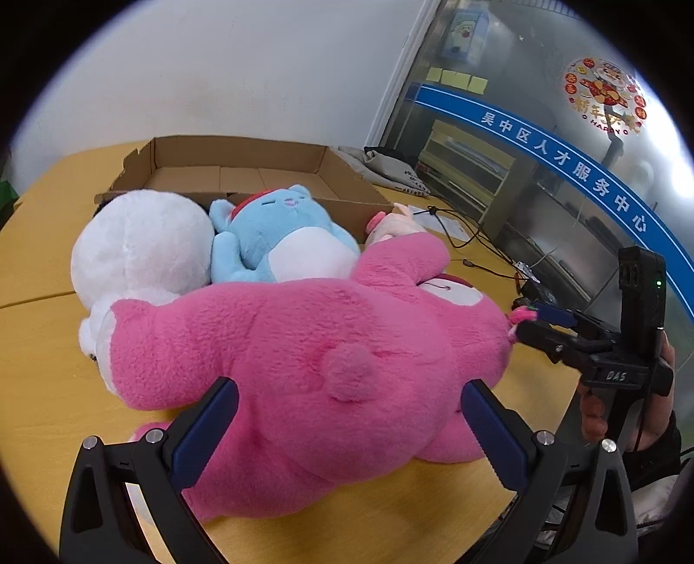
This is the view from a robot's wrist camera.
Give me the depth of the white plush @ [138, 243]. Reply in plain English.

15.9 cm, roughly.

If I drew a straight line from the cardboard box @ [242, 161] to the blue plush @ [281, 234], how long would it be? Reply in plain English.

46.4 cm or so.

From this vantage point, how far off is the cardboard box @ [242, 161]? Reply in plain English.

The camera is 55.2 cm from the cardboard box @ [242, 161].

What distance is there between pixel [230, 204] and the white plush @ [138, 243]? Reply in plain English.

Around 15.1 cm.

